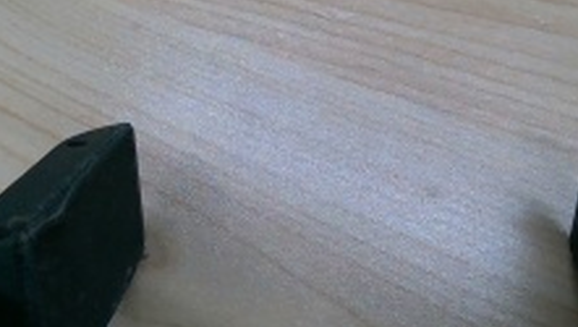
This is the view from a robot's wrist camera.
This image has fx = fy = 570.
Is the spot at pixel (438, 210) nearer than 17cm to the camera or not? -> yes
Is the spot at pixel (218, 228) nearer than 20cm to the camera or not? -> yes
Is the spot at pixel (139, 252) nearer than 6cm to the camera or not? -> no
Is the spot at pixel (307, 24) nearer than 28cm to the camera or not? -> yes
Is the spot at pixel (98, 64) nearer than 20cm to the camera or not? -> yes
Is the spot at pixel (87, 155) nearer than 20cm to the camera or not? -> yes
